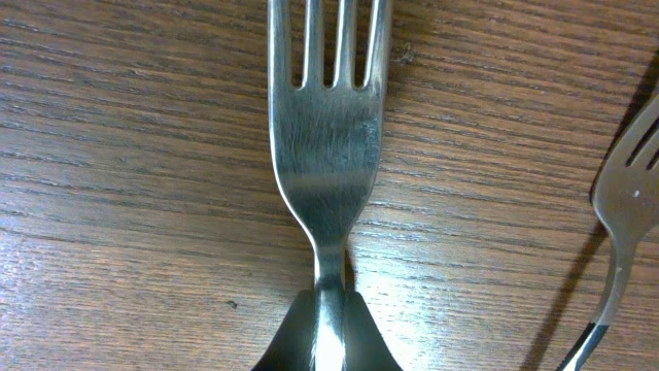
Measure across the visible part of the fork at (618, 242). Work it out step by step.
Actual span ≈ 6.8 cm
Edges: (598, 343), (646, 105)
Span in pixels = √((646 − 598)² + (343 − 105)²) = 243 px
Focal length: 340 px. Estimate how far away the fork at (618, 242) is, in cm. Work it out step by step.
Distance = focal length × actual span ÷ span in pixels = 340 × 6.8 ÷ 243 = 9.5 cm
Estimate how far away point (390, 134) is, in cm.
8.2
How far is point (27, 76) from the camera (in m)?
0.073
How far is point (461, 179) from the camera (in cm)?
8.8
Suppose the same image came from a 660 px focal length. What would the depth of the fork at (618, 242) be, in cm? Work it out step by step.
Distance = focal length × actual span ÷ span in pixels = 660 × 6.8 ÷ 243 = 18.5 cm
